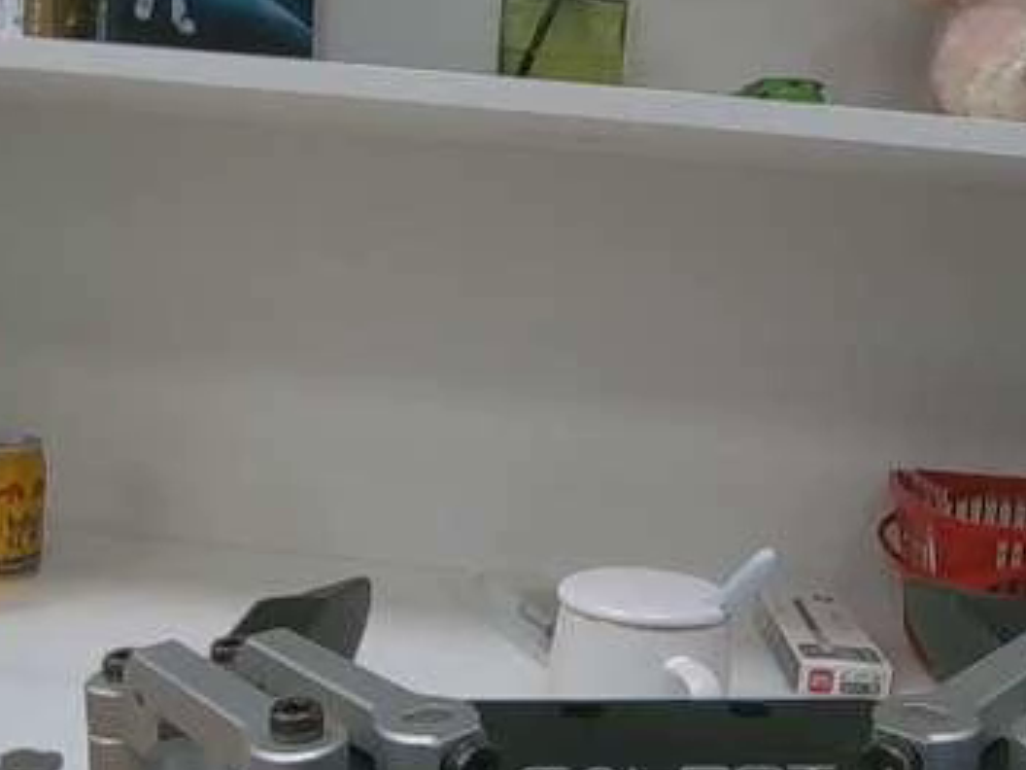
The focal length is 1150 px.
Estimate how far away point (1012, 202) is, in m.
0.829
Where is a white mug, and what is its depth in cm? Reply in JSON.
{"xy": [636, 628], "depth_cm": 50.9}
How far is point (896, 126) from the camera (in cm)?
56.3
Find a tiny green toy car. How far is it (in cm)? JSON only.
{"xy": [782, 91], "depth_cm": 60.8}
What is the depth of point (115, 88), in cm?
68.9
